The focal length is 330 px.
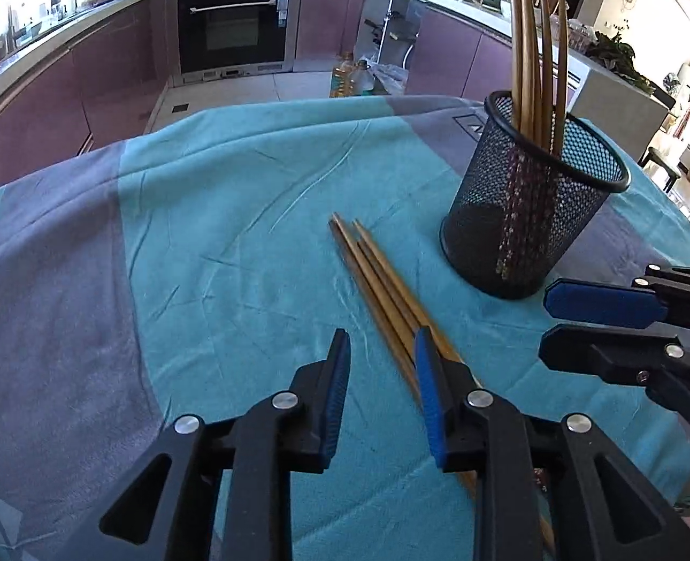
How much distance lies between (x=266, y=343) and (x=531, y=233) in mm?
140

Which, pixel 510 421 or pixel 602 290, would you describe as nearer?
pixel 510 421

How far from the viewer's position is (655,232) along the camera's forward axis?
0.828 feet

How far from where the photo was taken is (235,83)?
186.8cm

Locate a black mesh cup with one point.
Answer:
(534, 208)

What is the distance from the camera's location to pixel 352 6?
164.8 cm

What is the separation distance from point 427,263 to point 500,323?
0.056m

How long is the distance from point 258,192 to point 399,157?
11.7 cm

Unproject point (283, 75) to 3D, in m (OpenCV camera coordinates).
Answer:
(-0.472, -1.424, 1.983)

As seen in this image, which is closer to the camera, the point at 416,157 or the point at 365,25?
the point at 416,157

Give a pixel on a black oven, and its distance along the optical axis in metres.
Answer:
(234, 26), 1.609 metres

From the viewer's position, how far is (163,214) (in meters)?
0.188

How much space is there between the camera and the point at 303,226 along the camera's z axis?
0.196m

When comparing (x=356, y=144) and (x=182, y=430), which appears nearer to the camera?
(x=182, y=430)

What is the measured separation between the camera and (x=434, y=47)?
3.274 ft

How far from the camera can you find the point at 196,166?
21.1 cm

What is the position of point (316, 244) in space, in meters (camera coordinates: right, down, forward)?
(-0.016, -0.021, 0.190)

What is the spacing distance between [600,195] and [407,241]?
11.6 cm

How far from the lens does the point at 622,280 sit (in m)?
0.199

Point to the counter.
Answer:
(50, 39)
